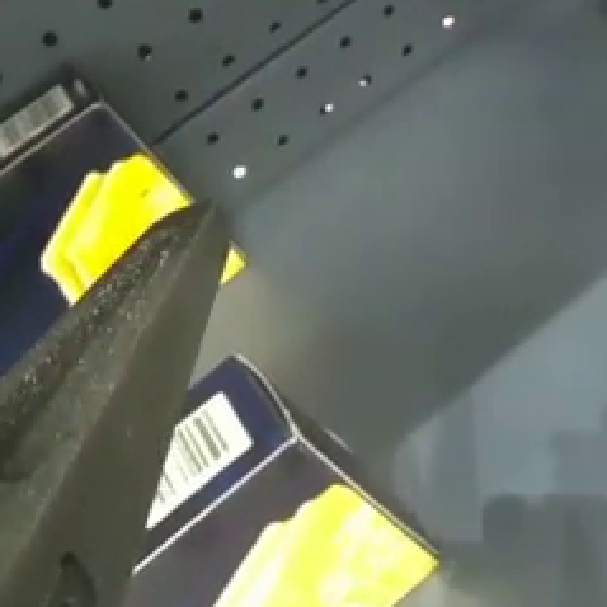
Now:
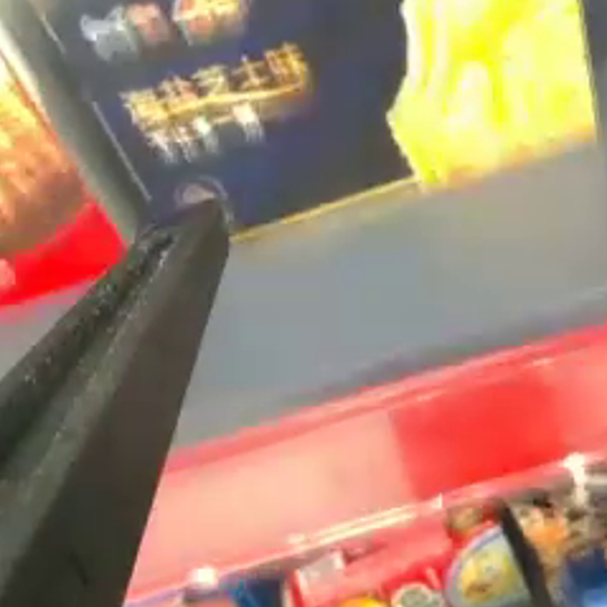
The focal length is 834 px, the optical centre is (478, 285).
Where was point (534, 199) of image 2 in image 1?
out of view
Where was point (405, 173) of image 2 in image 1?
out of view
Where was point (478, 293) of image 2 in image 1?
out of view
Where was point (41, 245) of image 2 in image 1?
out of view
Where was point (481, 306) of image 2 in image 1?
out of view
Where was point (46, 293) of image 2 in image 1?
out of view
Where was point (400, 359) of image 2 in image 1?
out of view
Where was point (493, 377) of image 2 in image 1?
out of view
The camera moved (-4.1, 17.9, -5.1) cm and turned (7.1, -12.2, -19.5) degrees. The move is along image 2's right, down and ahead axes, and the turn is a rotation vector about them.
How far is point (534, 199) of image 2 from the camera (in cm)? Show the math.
Same point in image 1: out of view, so can't triangulate
Depth by eye ≈ 26.8 cm
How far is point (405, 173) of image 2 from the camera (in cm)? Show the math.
Same point in image 1: out of view, so can't triangulate
Depth by eye ≈ 27.9 cm
